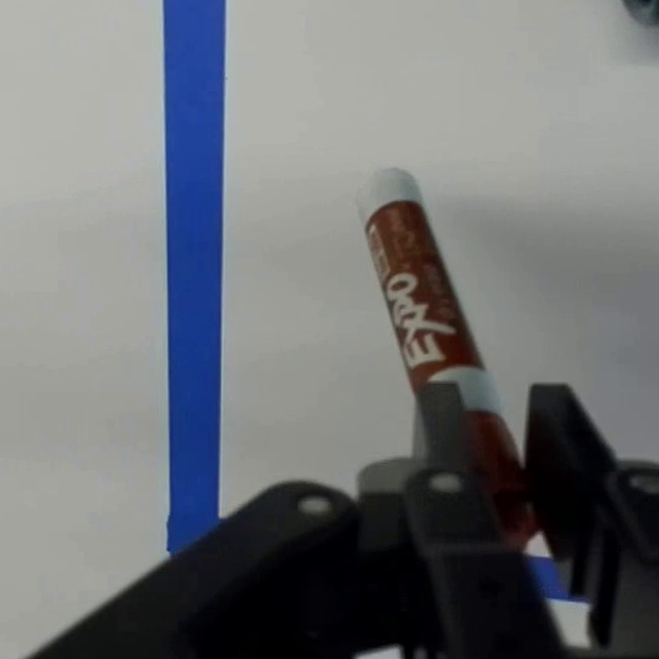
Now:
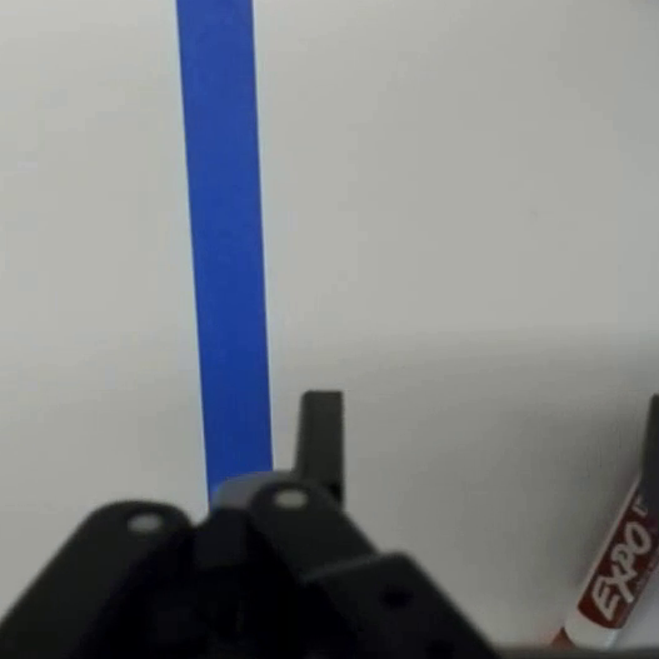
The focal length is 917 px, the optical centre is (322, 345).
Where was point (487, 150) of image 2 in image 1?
[407, 82]
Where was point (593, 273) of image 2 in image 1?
[481, 187]
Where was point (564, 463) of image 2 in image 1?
hidden
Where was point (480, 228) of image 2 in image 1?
[397, 143]
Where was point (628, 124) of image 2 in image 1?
[519, 72]
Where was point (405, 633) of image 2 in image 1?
on the gripper
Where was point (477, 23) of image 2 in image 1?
out of view
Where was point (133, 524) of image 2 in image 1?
on the gripper
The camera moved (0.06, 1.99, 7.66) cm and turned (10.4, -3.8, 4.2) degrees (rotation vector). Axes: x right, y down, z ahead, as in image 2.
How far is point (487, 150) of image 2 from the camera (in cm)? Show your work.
Same point in image 1: (407, 82)
Lens distortion: small
Without the rotation = (407, 82) rotated by (-10.4, 3.8, -4.2) degrees = (452, 246)
Parallax in y = 246 - 150 = 96 px
Pixels from centre = 246 - 345 = -99 px
Depth = (focal length × move down - pixels from centre × move ahead) / parallax = (917 × 1.99 - (-99) × 7.66) / 96 = (1824.83 - (-758.34)) / 96 = 2583.17 / 96 = 26.9 cm
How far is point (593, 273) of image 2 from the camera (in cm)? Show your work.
Same point in image 1: (481, 187)
Lens distortion: small
Without the rotation = (481, 187) rotated by (-10.4, 3.8, -4.2) degrees = (536, 341)
Parallax in y = 341 - 273 = 68 px
Pixels from centre = 341 - 345 = -4 px
Depth = (focal length × move down - pixels from centre × move ahead) / parallax = (917 × 1.99 - (-4) × 7.66) / 68 = (1824.83 - (-30.64)) / 68 = 1855.47 / 68 = 27.3 cm
